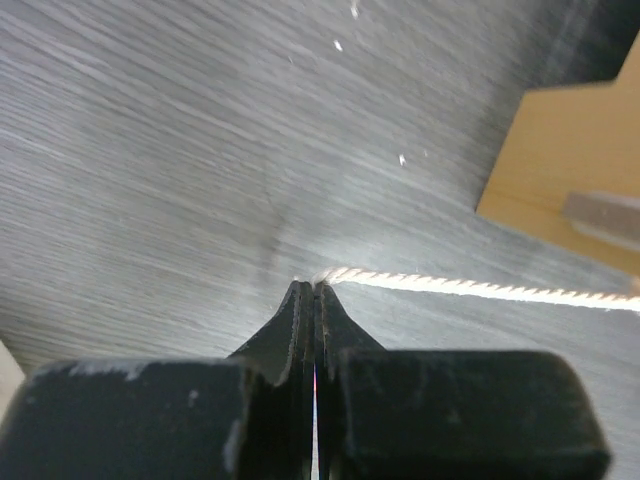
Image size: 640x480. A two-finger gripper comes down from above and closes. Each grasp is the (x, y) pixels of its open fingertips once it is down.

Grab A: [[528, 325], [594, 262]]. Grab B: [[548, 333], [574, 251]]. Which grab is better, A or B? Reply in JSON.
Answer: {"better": "B", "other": "slips"}

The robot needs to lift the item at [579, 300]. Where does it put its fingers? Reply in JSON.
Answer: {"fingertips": [[539, 320], [544, 266]]}

